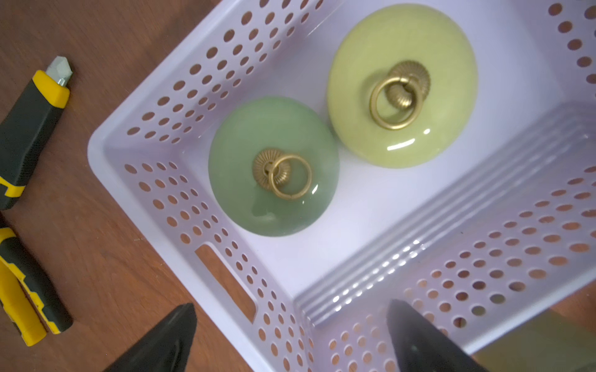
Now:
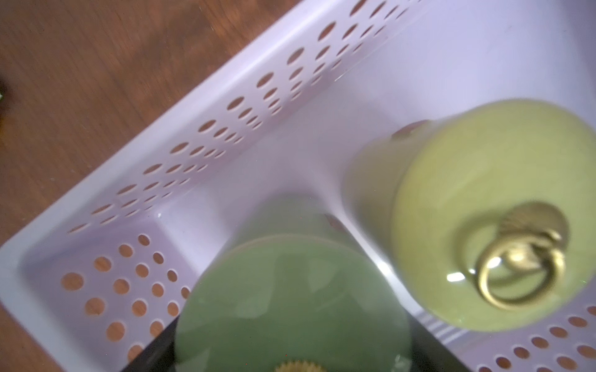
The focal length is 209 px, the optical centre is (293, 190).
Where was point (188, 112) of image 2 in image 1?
[199, 38]
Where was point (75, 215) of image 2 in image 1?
[133, 114]
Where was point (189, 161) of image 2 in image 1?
[202, 91]
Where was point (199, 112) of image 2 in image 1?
[205, 38]
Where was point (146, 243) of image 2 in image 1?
[174, 168]
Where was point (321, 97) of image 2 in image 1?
[297, 50]
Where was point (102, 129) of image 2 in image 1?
hidden
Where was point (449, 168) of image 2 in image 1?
[356, 48]
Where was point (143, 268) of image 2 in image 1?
[173, 181]
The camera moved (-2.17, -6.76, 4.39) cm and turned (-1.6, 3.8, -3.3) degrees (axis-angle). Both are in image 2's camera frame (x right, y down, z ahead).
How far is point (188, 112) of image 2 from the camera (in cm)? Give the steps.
Match in image 1: (199, 38)
Lens distortion: small, but non-square pixels can throw off triangulation
Estimated depth ≈ 7.8 cm
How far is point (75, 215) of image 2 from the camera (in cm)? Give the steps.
Match in image 1: (133, 114)
Lens distortion: small
Without the rotation = (133, 114) rotated by (1.6, -3.8, 3.3) degrees = (113, 93)
Disparity in y = 93 − 215 = -122 px
Pixels from centre = 93 − 190 = -97 px
Depth = (focal length × move down − pixels from centre × move ahead) / disparity = (209 × (-6.76) − (-97) × 4.39) / (-122) = (-1412.84 − (-425.83)) / (-122) = -987.01 / (-122) = 8.1 cm
